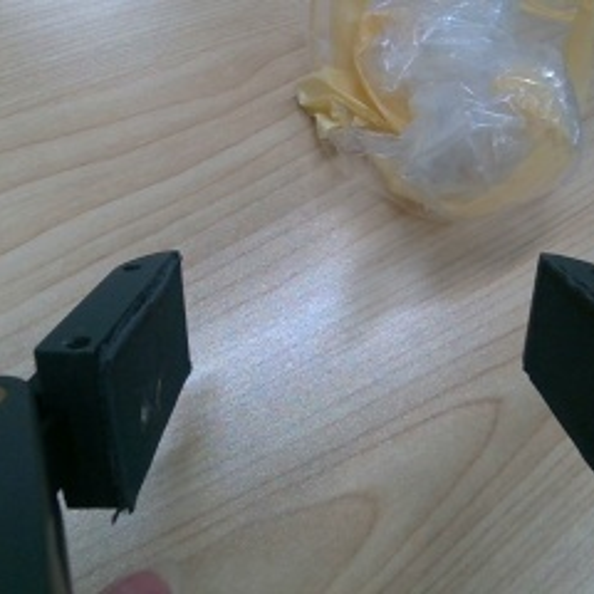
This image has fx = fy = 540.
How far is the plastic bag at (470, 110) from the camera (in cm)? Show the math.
Real span ~ 7.6 cm
Endpoints: (305, 110), (575, 110)
Span in pixels = 575 - 305 = 270 px
Distance = focal length * real span / span in pixels = 540 * 7.6 / 270 = 15.2 cm
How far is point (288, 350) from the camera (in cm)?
13.2
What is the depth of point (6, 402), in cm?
6.8
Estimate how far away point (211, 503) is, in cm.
11.4
